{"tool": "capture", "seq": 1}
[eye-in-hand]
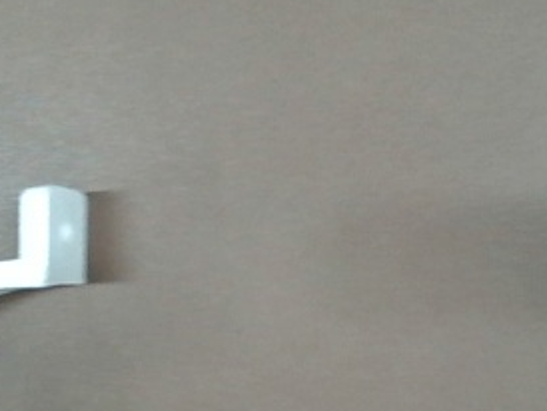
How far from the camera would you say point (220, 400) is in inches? 8.3 inches
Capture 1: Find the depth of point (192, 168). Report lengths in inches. 8.3 inches
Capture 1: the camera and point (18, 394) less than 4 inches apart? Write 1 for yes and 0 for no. 0
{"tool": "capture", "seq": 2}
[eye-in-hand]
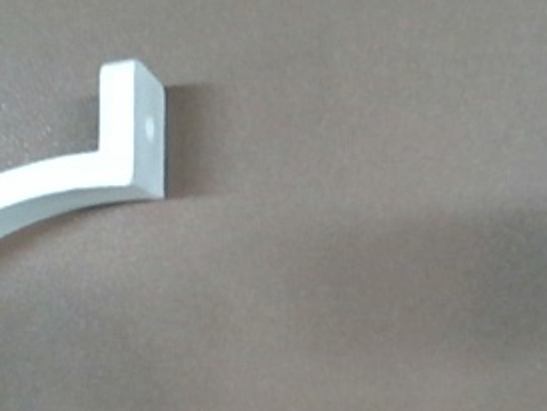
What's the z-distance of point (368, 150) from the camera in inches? 6.8 inches
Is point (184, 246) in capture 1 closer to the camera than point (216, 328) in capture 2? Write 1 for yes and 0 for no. 0
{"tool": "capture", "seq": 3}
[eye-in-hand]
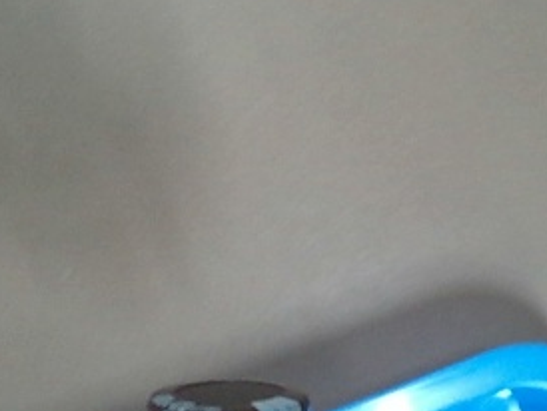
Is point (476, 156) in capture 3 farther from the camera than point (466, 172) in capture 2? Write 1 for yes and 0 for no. 1
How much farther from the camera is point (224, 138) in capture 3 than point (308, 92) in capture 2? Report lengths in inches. 2.7 inches
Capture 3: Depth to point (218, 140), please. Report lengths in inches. 9.5 inches
